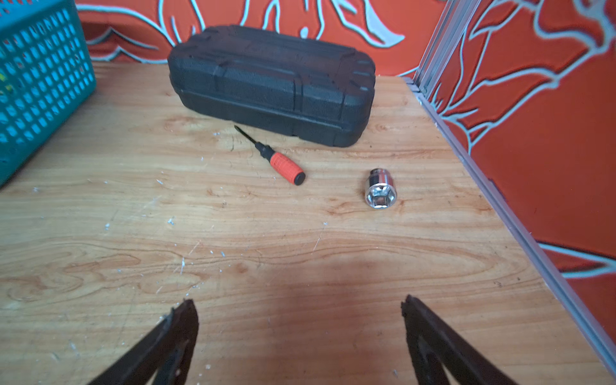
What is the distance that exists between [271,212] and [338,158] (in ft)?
0.351

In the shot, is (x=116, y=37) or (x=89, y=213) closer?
(x=89, y=213)

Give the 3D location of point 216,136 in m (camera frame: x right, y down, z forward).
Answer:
(-0.106, -0.059, 0.270)

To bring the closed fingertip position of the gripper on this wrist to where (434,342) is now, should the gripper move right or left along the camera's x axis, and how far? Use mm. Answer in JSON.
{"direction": "right", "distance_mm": 47}

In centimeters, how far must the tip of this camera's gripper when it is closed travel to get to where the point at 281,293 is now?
7.7

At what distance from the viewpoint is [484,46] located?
336mm

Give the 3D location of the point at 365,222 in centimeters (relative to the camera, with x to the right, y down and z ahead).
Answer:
(6.3, 3.3, 21.0)

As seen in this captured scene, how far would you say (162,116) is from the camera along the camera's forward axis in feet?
0.935

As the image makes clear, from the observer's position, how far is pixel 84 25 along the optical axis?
35.4 centimetres

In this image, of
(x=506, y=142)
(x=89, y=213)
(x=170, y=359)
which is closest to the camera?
(x=170, y=359)

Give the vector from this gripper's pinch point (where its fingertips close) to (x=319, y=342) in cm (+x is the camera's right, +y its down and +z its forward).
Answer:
(1.4, 5.0, 5.4)

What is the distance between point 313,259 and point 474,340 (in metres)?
0.127

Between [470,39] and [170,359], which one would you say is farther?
[470,39]

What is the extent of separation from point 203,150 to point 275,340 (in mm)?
199

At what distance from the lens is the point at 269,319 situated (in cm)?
15.5

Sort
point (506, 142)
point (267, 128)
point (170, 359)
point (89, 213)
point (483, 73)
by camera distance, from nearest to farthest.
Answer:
point (170, 359), point (89, 213), point (267, 128), point (506, 142), point (483, 73)

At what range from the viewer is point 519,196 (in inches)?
11.27

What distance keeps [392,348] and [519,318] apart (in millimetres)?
110

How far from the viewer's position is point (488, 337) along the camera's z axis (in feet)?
0.518

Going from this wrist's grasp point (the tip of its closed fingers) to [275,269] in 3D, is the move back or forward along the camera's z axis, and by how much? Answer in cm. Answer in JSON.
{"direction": "forward", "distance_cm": 8.2}

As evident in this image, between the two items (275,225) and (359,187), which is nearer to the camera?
(275,225)

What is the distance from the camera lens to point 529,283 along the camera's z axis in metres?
0.186

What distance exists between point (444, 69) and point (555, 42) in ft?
0.573

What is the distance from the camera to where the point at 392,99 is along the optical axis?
0.358m

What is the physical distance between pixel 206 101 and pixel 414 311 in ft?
0.922

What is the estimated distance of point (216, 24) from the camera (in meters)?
0.367

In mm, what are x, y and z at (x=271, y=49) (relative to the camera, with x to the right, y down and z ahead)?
(-37, -160, 269)
